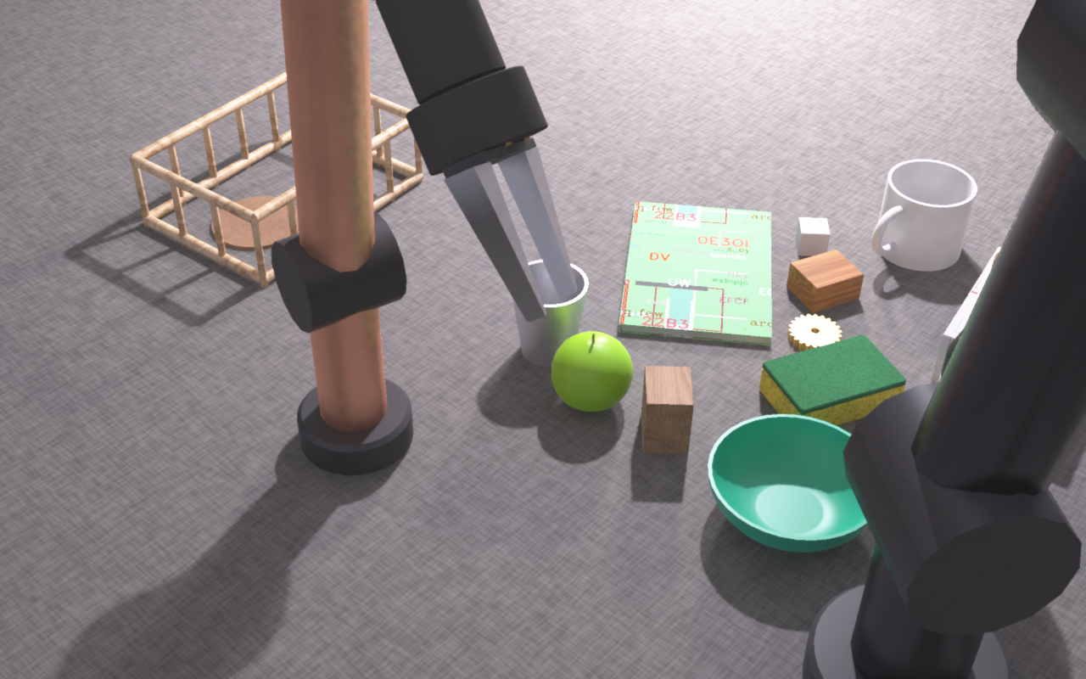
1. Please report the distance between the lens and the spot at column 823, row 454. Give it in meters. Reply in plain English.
From the viewpoint of this photo, the spot at column 823, row 454 is 1.10 m away.
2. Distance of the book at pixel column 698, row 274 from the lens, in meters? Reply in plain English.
In camera coordinates, the book at pixel column 698, row 274 has a depth of 1.30 m.
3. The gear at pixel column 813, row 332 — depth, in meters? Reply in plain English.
The camera's distance to the gear at pixel column 813, row 332 comes out to 1.25 m.
